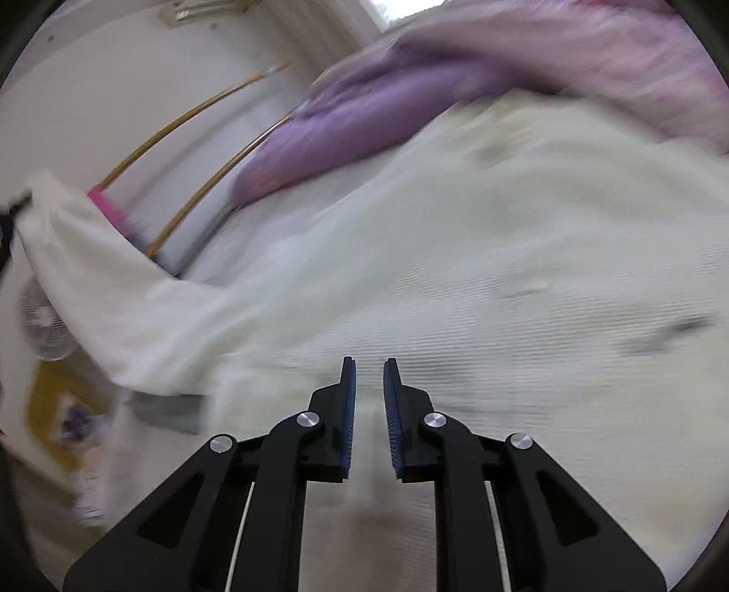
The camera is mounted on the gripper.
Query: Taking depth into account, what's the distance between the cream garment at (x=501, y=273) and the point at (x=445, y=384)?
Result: 93 mm.
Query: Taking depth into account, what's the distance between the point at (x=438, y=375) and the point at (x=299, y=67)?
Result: 3207 mm.
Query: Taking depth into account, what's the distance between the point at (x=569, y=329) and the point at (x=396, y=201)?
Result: 224 mm.
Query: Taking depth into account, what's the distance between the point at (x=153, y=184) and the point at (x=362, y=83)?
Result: 1503 mm.
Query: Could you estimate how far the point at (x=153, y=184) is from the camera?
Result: 1313 mm.
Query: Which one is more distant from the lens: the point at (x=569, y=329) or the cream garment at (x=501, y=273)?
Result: The cream garment at (x=501, y=273).
